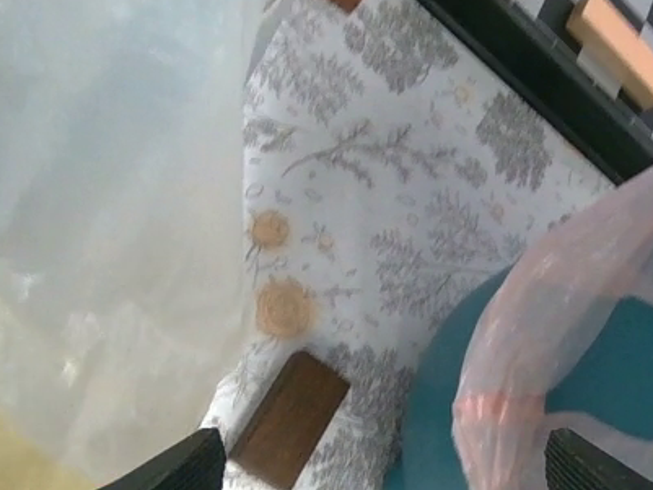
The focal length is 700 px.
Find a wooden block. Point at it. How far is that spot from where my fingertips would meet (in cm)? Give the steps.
Where the fingertips would meet: at (387, 436), depth ≈ 14.9 cm
Wooden block: at (276, 445), depth ≈ 31.0 cm
Forward = object depth − fingertip depth = 31.0 − 14.9 = 16.1 cm
Right of the fingertips ≈ -5.2 cm
Down from the fingertips ≈ 2.4 cm
Total distance = √(forward² + right² + down²) = √(16.1² + (-5.2)² + 2.4²) = 17.1 cm
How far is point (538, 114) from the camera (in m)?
0.446
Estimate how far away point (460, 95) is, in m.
0.413
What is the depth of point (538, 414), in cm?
22.0
